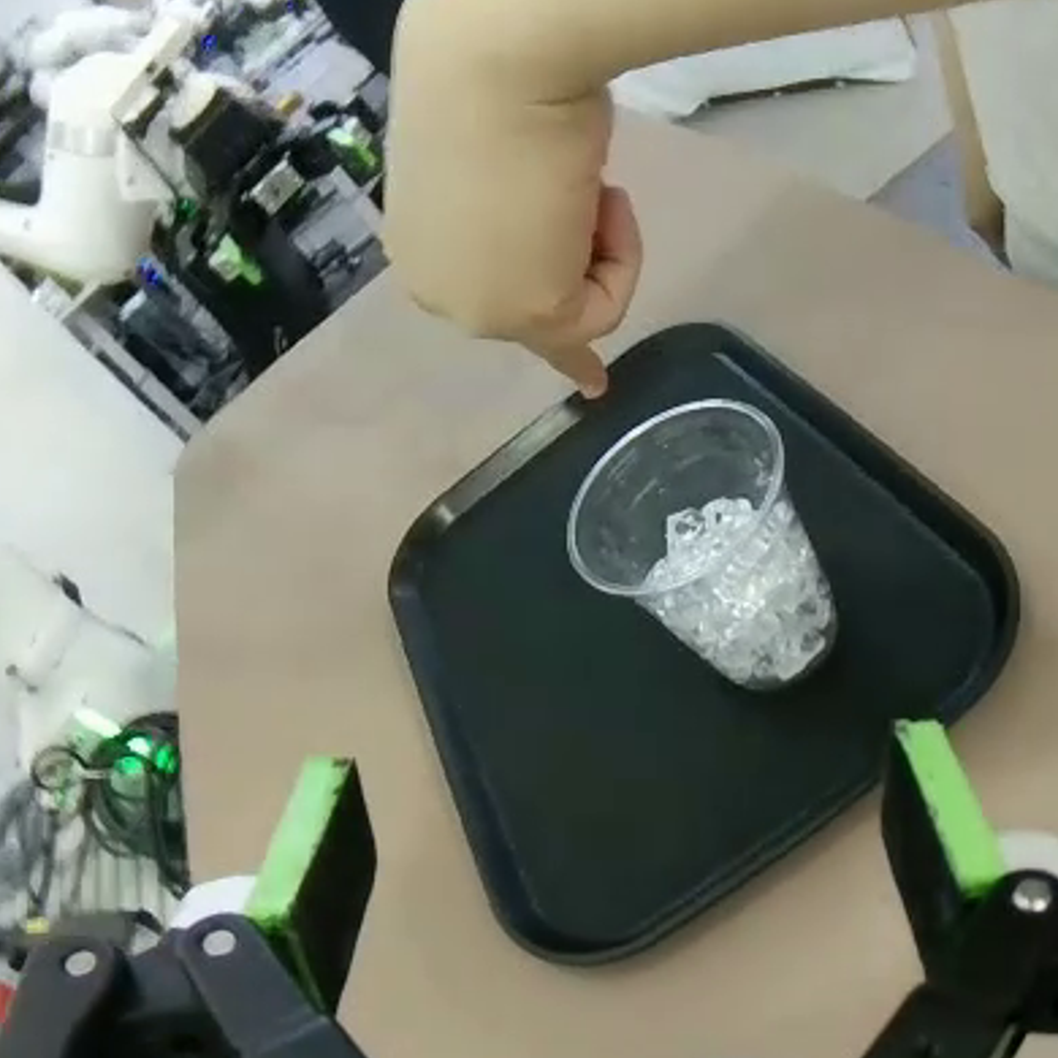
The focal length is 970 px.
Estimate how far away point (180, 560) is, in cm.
79.5
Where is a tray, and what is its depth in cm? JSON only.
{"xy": [630, 785], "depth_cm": 41.4}
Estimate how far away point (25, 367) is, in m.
1.62
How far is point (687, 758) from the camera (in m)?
0.41
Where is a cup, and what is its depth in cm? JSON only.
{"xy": [684, 527], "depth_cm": 40.8}
